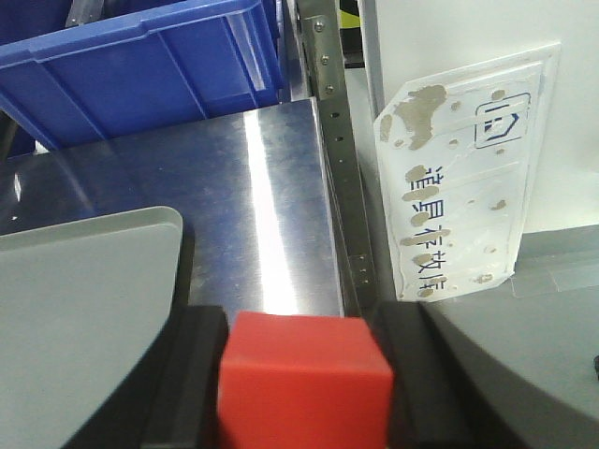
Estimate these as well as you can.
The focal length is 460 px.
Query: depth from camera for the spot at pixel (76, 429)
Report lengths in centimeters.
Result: 32.8
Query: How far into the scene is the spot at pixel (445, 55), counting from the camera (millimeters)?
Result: 776
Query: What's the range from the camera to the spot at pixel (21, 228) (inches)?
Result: 20.0
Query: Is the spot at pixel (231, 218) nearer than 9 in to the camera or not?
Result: No
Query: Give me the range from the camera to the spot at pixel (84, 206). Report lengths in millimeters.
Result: 514
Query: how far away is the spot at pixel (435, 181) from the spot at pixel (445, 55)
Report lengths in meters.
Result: 0.253
